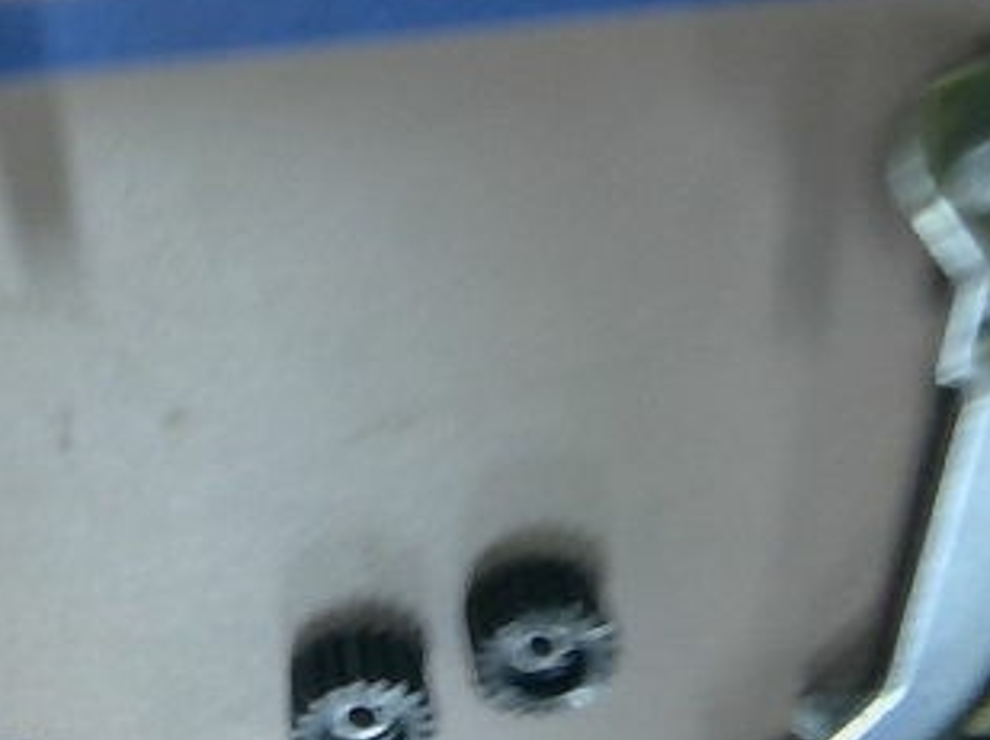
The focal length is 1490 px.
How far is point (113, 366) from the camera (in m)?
0.191
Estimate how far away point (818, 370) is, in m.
0.204
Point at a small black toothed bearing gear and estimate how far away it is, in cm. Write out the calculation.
Position in the image: (360, 680)
Opposite edges: (293, 701), (430, 701)
Span in the image = 430 - 293 = 137 px
Physical span: about 2.0 cm
Depth = focal length * physical span / span in the image = 1490 * 2.0 / 137 = 21.8 cm
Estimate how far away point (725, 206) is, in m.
0.190
